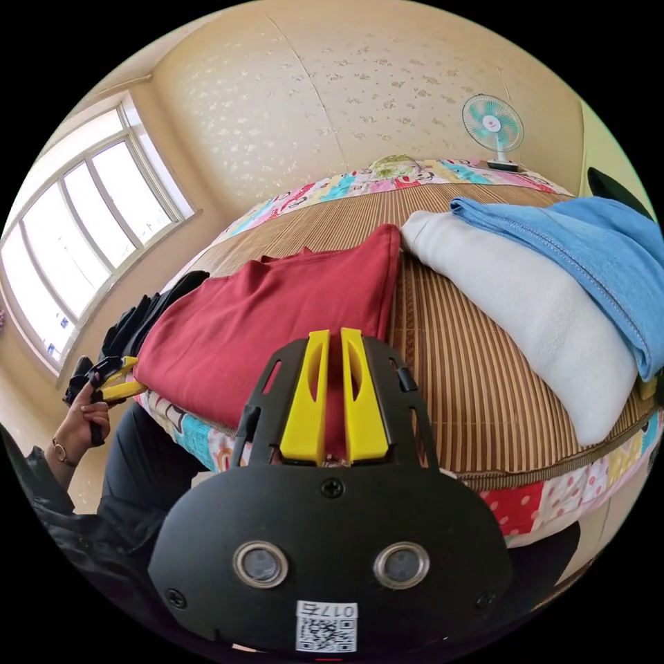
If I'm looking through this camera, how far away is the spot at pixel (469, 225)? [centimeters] 20.1 cm
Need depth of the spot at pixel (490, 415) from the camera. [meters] 0.135 m
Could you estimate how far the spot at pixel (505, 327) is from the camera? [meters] 0.151 m
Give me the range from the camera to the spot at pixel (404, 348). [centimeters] 21.1 cm
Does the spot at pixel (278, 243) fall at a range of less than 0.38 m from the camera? no
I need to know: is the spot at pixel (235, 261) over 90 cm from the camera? no
